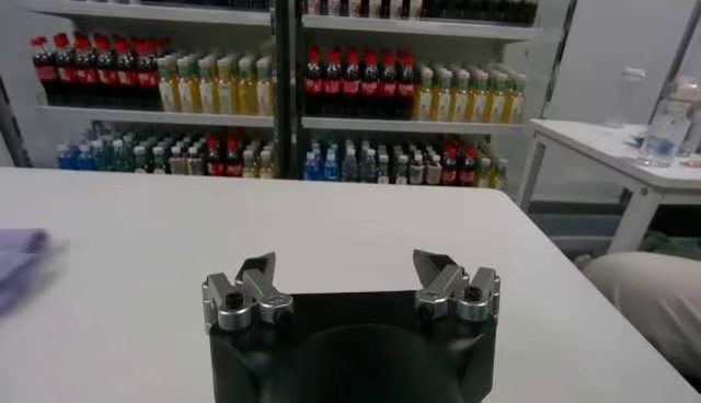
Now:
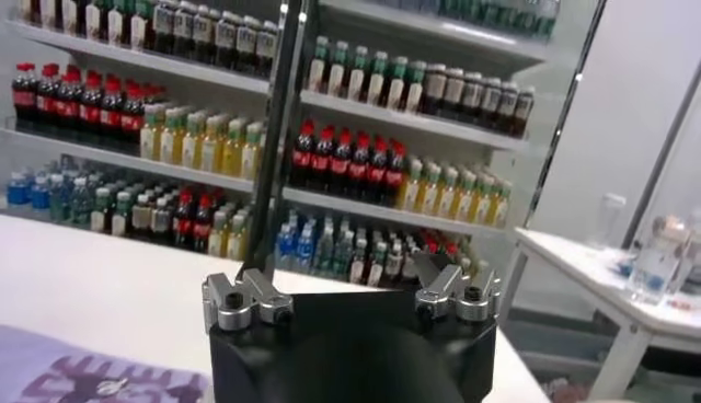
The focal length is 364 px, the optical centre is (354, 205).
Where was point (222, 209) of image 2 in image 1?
[249, 148]
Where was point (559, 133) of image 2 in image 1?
[571, 12]
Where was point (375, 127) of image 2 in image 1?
[380, 40]
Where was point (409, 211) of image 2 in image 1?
[425, 121]
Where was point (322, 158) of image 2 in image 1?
[334, 81]
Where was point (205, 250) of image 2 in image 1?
hidden
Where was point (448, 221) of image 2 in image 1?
[465, 124]
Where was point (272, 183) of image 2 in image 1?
[290, 115]
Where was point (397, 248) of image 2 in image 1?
[418, 158]
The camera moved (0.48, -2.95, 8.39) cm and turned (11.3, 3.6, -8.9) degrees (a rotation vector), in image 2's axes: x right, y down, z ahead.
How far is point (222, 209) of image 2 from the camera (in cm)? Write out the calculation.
Same point in image 1: (249, 148)
Lens distortion: small
With the camera's turn undone = (249, 148) rotated by (-11.3, -3.6, 8.9) degrees = (230, 202)
Parallax in x = 230 − 222 = 8 px, too small to triangulate
Estimated depth ≈ 143.2 cm
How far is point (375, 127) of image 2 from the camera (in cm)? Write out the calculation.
Same point in image 1: (380, 40)
Lens distortion: small
With the camera's turn undone = (380, 40) rotated by (-11.3, -3.6, 8.9) degrees = (374, 124)
Parallax in y = 124 − 127 = -3 px, too small to triangulate
Estimated depth ≈ 161.9 cm
